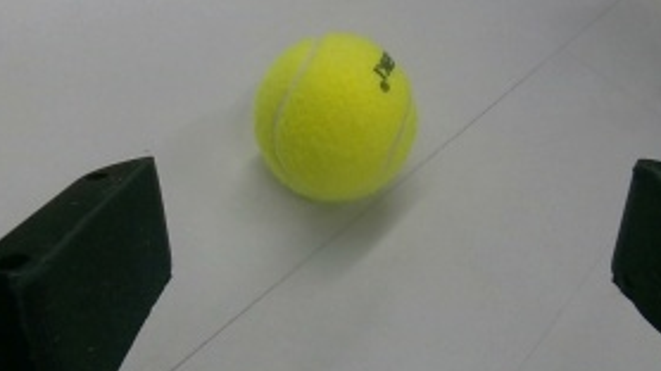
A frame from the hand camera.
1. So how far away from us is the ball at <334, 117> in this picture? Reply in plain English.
The distance between the lens and the ball at <334, 117> is 18.2 cm.
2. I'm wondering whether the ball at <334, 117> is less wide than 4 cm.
no
